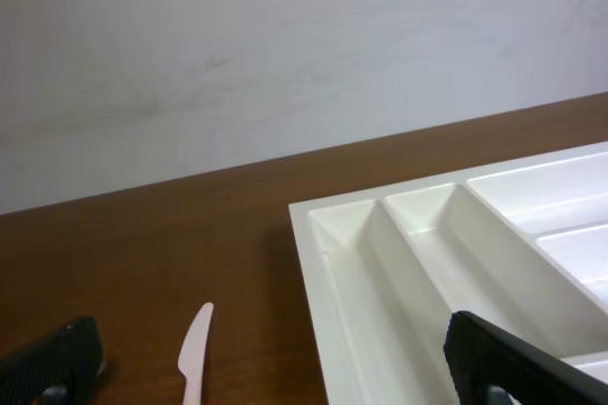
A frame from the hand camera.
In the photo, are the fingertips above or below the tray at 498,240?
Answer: below
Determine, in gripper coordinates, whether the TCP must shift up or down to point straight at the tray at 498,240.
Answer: down
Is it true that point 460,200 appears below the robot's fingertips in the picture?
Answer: no
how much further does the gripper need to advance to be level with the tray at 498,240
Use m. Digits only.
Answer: 0.196
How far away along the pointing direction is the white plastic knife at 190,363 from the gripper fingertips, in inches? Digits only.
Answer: 5.4
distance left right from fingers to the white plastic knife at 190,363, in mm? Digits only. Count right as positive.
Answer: -69
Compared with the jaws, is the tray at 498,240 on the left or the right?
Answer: right
